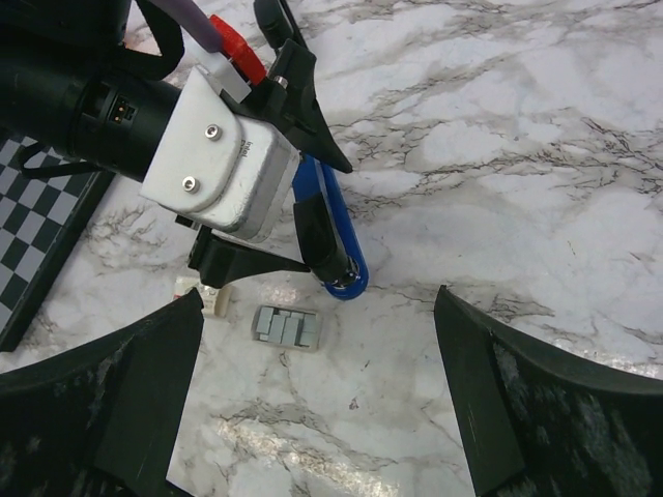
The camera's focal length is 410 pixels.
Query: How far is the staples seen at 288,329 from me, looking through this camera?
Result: Around 12.9 inches.
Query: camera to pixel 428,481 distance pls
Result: Around 10.5 inches.
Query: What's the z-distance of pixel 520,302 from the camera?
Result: Around 11.2 inches.
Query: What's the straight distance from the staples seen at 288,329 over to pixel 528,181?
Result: Around 8.6 inches.
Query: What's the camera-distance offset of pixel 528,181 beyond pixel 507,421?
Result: Around 8.7 inches.
